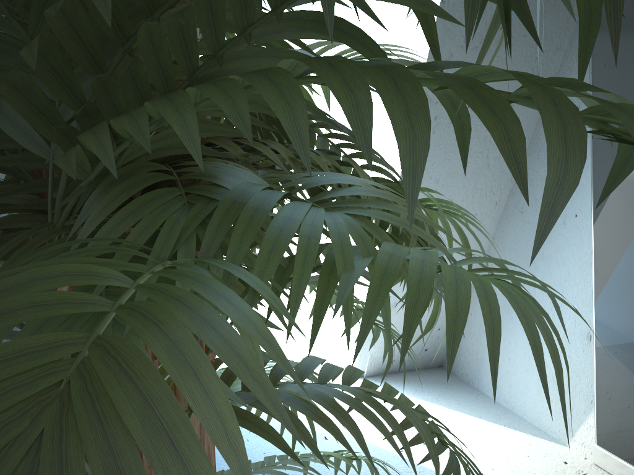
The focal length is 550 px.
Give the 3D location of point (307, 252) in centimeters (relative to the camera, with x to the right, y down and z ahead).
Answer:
(0, 1, 28)

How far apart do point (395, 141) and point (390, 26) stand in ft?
1.24

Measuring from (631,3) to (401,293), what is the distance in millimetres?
1241

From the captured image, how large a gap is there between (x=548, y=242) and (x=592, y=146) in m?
0.36

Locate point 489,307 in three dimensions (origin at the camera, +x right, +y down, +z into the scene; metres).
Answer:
(0.08, 0.03, 0.25)

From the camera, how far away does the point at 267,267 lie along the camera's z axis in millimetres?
268

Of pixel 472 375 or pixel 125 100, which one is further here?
pixel 472 375

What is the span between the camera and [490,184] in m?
1.93

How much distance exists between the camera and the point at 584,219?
1.61 metres

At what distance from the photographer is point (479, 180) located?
1.90 metres

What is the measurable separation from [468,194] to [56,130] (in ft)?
5.87

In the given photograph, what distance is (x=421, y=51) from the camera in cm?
159

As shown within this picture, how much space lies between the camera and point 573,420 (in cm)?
171

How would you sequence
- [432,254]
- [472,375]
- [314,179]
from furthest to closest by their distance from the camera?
[472,375] > [314,179] > [432,254]

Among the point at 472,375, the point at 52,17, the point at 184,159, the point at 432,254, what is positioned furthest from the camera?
the point at 472,375

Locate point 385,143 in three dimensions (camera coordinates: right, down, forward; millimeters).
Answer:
(240, -332, 1928)

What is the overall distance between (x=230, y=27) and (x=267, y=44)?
2cm

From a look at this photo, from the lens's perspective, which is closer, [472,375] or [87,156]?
[87,156]

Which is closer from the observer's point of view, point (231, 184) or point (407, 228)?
point (407, 228)

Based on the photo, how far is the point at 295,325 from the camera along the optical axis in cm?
23

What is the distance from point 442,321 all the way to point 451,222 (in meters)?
1.81

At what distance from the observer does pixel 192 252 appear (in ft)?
0.97

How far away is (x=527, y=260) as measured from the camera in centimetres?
189
